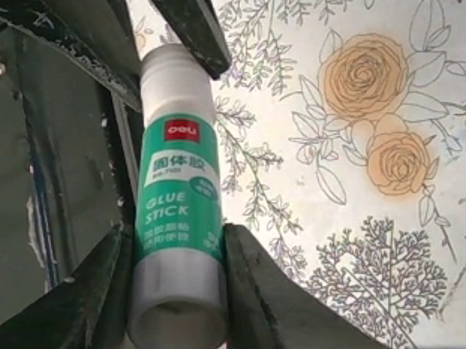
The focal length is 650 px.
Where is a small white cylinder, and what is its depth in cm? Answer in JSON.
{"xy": [179, 324], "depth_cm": 12.0}
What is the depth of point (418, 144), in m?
0.26
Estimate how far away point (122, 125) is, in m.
0.37
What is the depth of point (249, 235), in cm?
13.4
